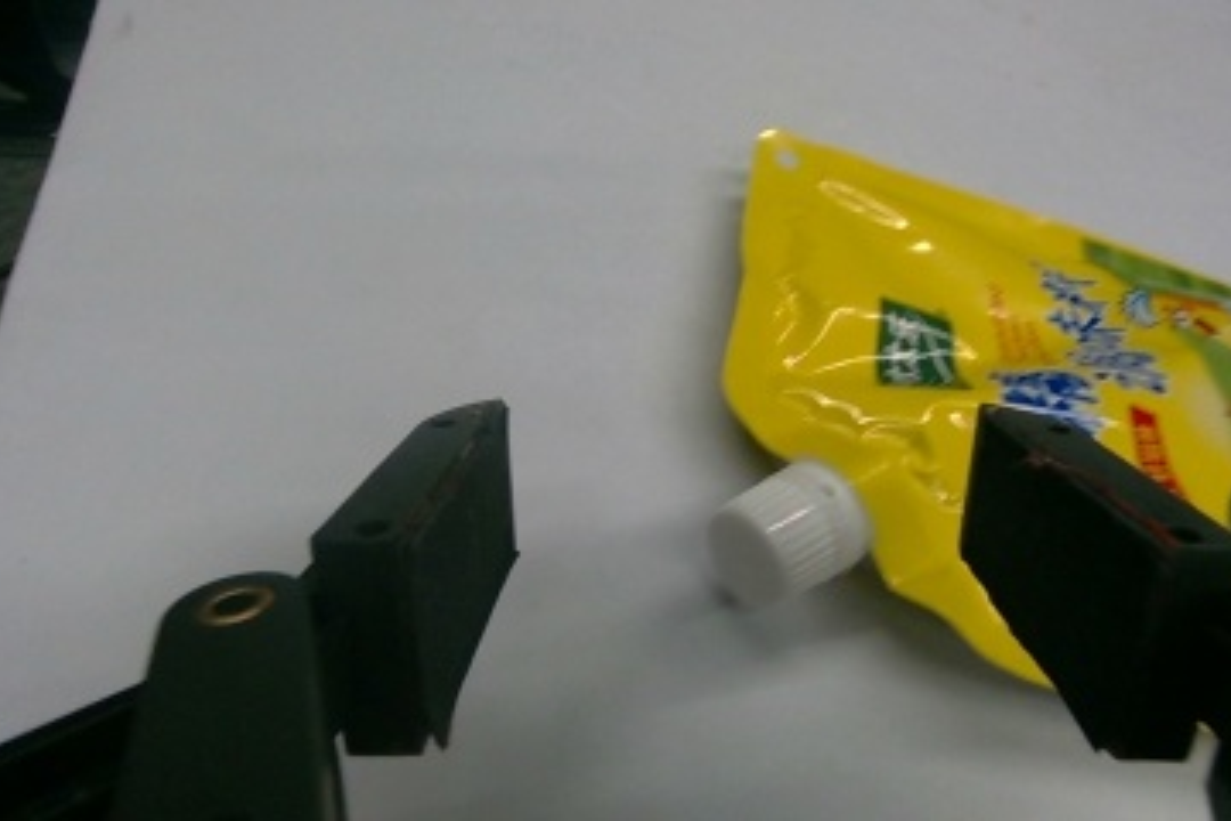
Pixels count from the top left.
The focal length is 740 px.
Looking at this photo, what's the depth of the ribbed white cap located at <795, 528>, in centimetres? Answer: 12.9 centimetres
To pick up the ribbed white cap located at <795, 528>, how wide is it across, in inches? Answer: 0.8 inches
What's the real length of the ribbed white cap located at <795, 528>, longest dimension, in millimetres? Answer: 29 millimetres
